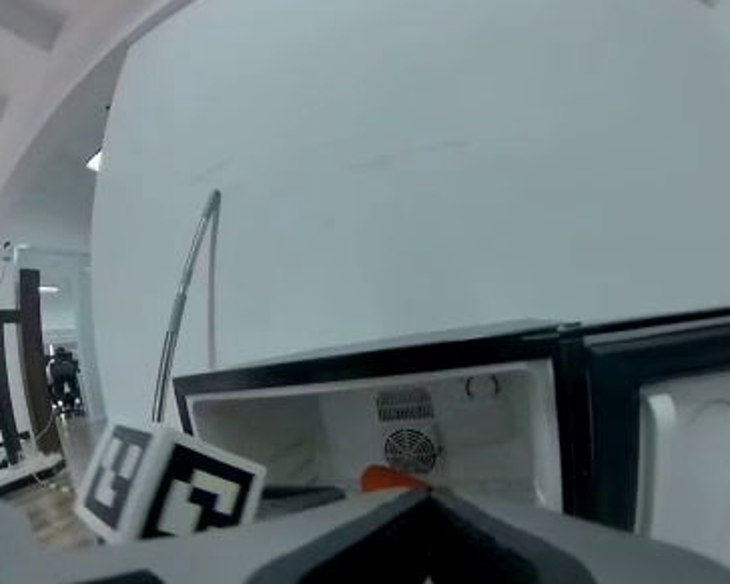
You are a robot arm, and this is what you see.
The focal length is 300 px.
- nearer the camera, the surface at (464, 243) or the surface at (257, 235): The surface at (464, 243).
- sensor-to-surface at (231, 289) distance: 778 mm.
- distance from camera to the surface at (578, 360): 127 mm.
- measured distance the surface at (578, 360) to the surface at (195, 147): 1113 mm.
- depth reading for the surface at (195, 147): 895 mm.
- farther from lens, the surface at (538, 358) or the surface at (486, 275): The surface at (486, 275).
